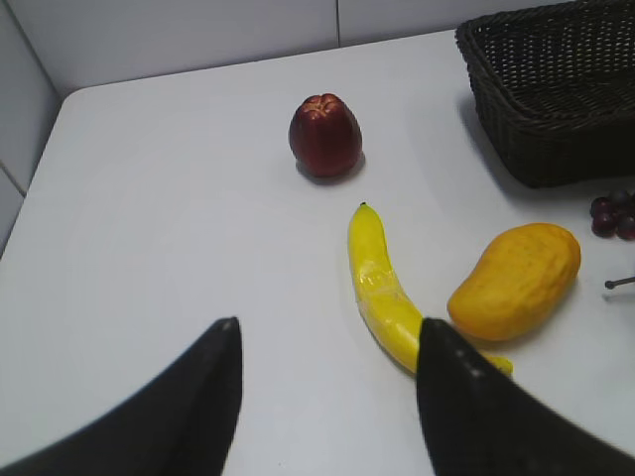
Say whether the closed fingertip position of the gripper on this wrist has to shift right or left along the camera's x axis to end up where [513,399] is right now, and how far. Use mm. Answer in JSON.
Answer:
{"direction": "right", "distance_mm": 31}

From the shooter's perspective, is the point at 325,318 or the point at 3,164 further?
the point at 3,164

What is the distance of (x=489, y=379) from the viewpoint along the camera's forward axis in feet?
0.29

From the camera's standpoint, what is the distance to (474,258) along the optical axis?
439mm

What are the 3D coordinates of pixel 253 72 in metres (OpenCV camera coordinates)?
(-0.089, -0.207, 0.681)

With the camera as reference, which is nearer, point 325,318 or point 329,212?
point 325,318

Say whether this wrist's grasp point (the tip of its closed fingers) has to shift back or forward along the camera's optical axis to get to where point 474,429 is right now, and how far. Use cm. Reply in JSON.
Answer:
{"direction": "back", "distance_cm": 3.7}

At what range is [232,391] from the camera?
10.7cm

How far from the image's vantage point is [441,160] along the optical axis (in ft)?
1.74

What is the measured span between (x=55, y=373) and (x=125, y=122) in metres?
0.34

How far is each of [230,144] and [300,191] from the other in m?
0.12

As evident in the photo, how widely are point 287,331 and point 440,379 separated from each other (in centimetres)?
31.3

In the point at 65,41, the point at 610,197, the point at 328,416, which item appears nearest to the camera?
the point at 328,416

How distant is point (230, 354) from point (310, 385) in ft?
0.94

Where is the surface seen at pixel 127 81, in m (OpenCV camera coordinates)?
(-0.267, -0.197, 0.690)

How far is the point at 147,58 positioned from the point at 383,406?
0.55 meters

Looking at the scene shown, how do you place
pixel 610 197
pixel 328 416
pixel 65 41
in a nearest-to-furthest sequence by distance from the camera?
pixel 328 416 → pixel 610 197 → pixel 65 41

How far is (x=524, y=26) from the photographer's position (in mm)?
536

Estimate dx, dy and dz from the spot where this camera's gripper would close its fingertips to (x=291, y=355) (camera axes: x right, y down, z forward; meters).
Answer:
(-0.023, 0.075, 0.269)

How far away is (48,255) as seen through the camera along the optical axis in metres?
0.48

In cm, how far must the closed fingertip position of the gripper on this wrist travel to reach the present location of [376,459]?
24.9

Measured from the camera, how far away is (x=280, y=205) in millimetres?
505

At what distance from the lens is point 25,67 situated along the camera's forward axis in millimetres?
598

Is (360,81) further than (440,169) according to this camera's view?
Yes

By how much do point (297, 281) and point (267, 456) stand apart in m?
0.15

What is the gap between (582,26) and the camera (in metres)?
0.55

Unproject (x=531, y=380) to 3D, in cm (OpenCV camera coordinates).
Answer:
(15.6, 11.6, 35.9)
